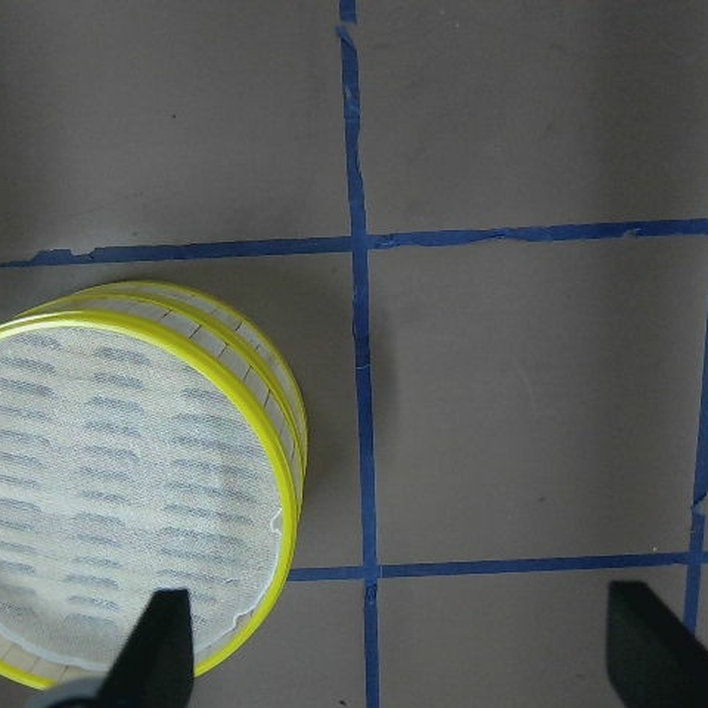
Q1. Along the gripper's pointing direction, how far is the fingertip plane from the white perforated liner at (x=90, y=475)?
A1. 23.3 centimeters.

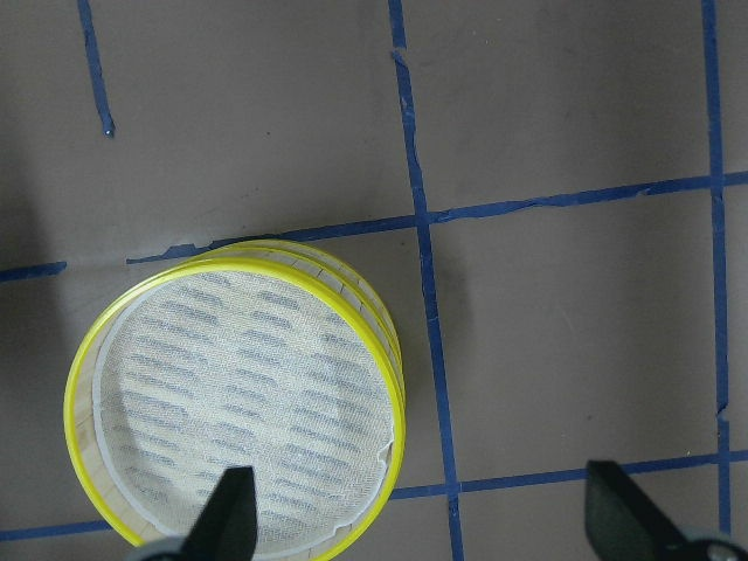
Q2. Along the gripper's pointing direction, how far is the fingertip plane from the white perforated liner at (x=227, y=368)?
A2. 21.7 centimeters.

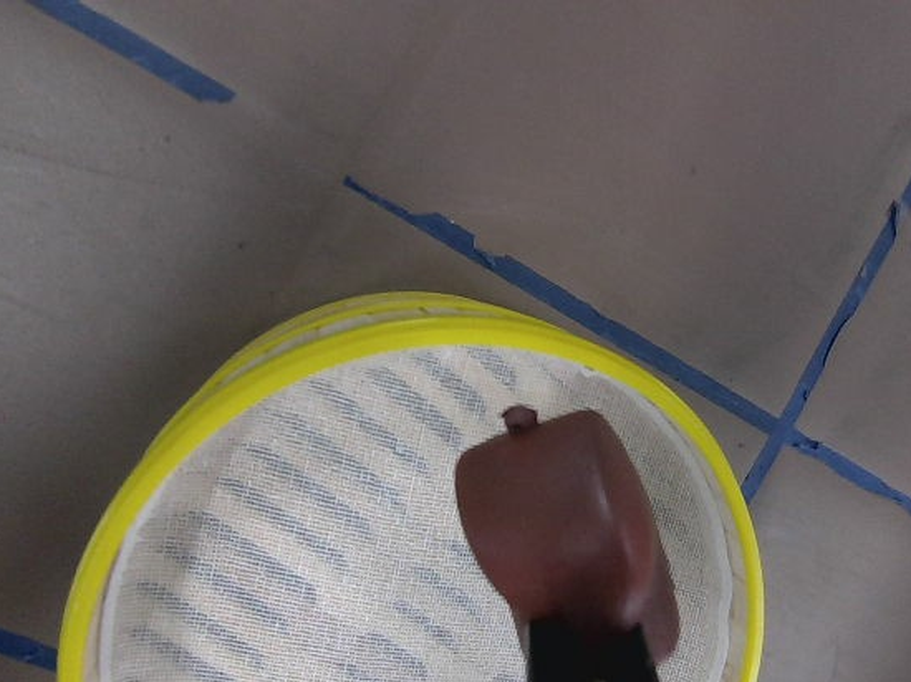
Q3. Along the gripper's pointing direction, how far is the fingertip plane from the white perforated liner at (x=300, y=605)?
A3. 9.6 centimeters.

